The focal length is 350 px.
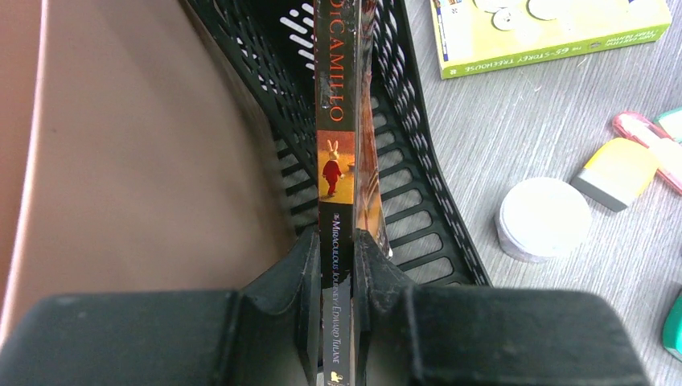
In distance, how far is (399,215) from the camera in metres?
0.338

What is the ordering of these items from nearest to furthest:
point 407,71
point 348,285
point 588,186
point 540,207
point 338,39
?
1. point 338,39
2. point 348,285
3. point 407,71
4. point 540,207
5. point 588,186

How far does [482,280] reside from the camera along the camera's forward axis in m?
0.247

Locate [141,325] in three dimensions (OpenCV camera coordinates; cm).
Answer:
(-1.9, 1.2, 3.2)

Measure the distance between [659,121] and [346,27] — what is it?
33.2cm

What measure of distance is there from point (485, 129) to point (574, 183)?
93mm

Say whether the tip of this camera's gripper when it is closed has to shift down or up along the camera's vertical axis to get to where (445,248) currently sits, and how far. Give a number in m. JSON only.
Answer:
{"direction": "down", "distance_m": 0.032}

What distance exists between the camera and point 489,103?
35.2 cm

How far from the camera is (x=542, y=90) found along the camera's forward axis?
340 mm

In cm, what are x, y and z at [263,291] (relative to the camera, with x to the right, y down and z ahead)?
(-1.8, 2.3, 8.0)

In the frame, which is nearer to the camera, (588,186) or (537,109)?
(588,186)

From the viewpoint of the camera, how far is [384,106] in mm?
375

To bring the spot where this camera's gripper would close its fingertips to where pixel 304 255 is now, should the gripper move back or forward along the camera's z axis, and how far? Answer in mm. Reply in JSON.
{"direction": "back", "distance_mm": 40}

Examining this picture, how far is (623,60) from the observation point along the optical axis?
0.328 m

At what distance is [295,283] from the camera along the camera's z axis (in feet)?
0.284

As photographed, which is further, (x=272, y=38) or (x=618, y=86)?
(x=618, y=86)

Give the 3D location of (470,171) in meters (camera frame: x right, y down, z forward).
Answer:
(0.126, -0.022, 0.336)

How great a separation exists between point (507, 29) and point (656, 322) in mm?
285

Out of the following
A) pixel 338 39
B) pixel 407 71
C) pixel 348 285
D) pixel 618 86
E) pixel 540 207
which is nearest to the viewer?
pixel 338 39

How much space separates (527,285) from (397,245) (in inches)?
4.52

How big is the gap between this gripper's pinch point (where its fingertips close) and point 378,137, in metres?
0.240

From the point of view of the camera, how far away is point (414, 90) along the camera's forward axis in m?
0.224

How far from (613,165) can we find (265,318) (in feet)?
1.107

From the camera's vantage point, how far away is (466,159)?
0.341m

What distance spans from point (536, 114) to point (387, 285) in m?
0.323

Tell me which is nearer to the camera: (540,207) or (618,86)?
(540,207)

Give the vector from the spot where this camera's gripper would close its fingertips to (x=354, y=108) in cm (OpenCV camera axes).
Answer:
(0.7, -4.5, -4.0)
